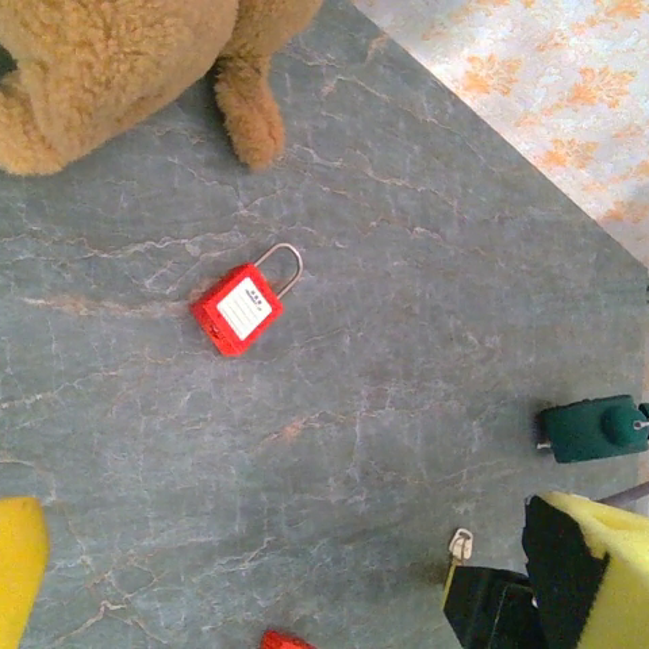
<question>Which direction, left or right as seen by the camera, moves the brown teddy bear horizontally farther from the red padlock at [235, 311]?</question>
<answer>left</answer>
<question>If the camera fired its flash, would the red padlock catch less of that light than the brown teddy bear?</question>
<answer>yes</answer>
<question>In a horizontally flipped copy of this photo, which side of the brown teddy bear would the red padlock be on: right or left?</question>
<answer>left</answer>
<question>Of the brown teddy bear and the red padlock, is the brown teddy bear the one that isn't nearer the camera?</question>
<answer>no</answer>
